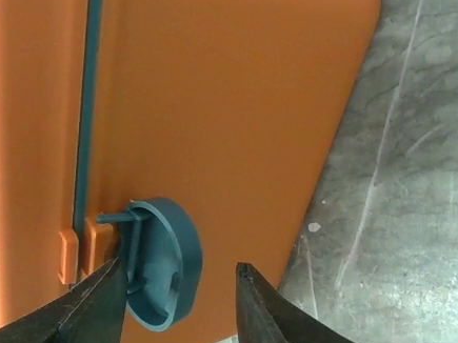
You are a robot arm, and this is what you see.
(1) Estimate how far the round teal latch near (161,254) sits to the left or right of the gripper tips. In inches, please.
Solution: The left/right gap between the gripper fingers and the round teal latch near (161,254) measures 0.2in to the left.
